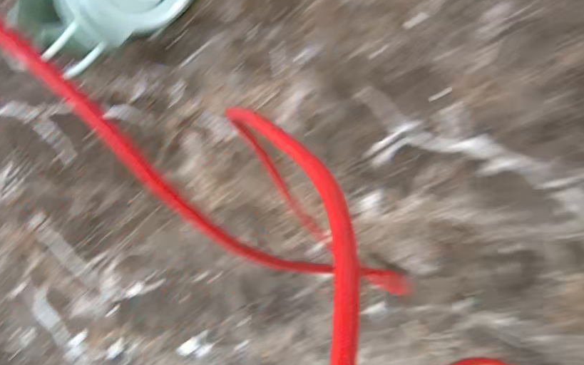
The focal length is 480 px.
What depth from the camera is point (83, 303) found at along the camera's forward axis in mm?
375

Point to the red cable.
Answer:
(150,182)

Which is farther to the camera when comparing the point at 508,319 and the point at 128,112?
the point at 128,112

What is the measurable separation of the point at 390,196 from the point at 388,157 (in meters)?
0.02

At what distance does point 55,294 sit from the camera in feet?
1.28

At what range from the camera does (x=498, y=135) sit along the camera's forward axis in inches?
10.59

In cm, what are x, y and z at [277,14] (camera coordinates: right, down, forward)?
(-1.0, -12.4, 37.4)

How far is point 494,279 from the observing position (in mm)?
249

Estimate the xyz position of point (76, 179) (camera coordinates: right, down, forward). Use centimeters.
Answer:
(-18.4, -0.3, 42.2)

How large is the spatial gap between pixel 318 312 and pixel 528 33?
0.658 feet

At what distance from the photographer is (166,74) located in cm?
41.1

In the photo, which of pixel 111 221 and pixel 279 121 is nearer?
pixel 279 121

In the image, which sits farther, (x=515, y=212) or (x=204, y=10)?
(x=204, y=10)

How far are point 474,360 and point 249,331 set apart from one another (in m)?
0.14

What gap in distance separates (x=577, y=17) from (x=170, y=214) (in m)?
0.29

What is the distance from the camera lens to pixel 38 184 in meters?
0.44

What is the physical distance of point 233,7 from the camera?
0.40 meters

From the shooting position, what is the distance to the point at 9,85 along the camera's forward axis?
515 mm
